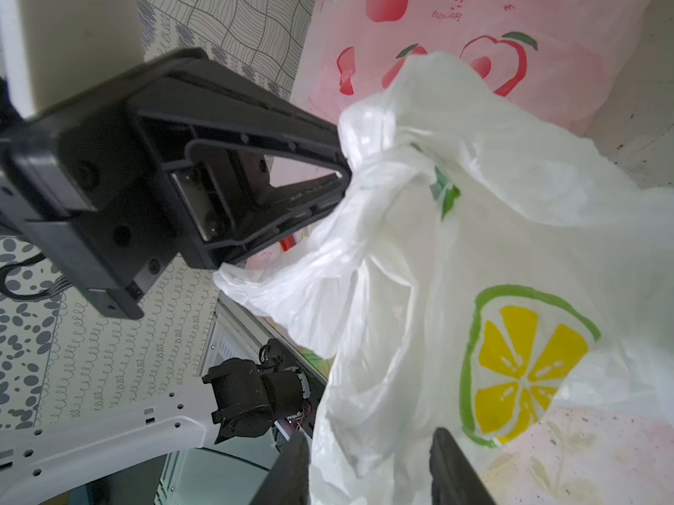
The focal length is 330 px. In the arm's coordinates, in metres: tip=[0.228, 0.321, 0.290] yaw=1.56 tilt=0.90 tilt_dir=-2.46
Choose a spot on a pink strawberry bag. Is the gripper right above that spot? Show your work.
Pink strawberry bag: pixel (546, 32)
Going straight down, the gripper lands at: (551, 365)
Gap right in the picture ~ 0.034 m
Gap up in the picture ~ 0.243 m
Picture right, in the arm's axes = (cos(yaw), sin(yaw)) = (cos(1.56), sin(1.56)) = (0.011, 1.000)
Picture up, in the arm's axes = (-sin(yaw), cos(yaw)) = (-1.000, 0.011)
Move = gap right * picture right + gap up * picture up = 0.034 * (0.011, 1.000) + 0.243 * (-1.000, 0.011) = (-0.243, 0.037) m
Target = tip + move = (0.228, 0.321) + (-0.243, 0.037) = (-0.015, 0.358) m
Length of the move = sqrt((-0.243)**2 + 0.037**2) = 0.246 m
Lined up (within 0.02 m)? 0.246 >= 0.02, so no
